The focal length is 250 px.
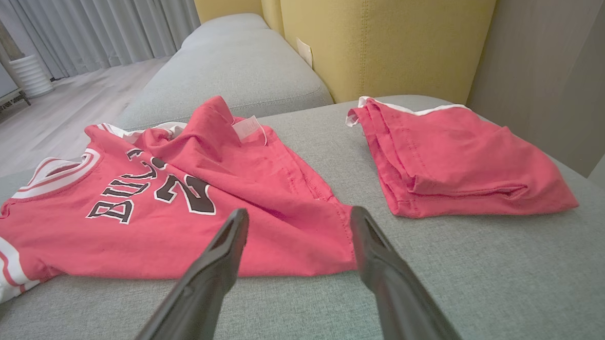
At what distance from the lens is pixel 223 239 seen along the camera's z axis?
8.7 centimetres

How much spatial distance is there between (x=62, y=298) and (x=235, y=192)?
0.527 ft

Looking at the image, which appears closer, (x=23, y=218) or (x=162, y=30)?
(x=23, y=218)

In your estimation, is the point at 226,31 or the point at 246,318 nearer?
the point at 246,318

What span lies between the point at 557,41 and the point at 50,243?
77.8 centimetres

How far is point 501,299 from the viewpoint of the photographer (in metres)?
0.16

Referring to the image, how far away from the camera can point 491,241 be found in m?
0.20

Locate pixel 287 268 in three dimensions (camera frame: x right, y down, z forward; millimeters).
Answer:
(-11, 74, 183)

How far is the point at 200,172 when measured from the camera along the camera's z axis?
23.1 centimetres

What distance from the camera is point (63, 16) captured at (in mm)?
2827

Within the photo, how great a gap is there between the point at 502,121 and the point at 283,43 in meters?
0.83

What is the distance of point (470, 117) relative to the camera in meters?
0.29

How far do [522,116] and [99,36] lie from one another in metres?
4.07

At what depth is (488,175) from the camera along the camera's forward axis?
21.4 centimetres

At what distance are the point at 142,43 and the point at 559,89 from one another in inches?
152.88

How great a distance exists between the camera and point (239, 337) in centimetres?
15.4

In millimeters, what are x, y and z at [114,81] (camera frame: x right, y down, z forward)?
(-1882, -882, 2527)

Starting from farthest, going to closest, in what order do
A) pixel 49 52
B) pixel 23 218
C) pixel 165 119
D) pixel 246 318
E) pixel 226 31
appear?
pixel 49 52
pixel 226 31
pixel 165 119
pixel 23 218
pixel 246 318

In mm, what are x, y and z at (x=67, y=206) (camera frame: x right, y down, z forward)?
(-254, 39, 257)

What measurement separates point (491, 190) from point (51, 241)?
1.259 ft

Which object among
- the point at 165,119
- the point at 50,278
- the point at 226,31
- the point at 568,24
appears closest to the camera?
the point at 50,278

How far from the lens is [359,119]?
10.74 inches

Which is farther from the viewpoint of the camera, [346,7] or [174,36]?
[174,36]
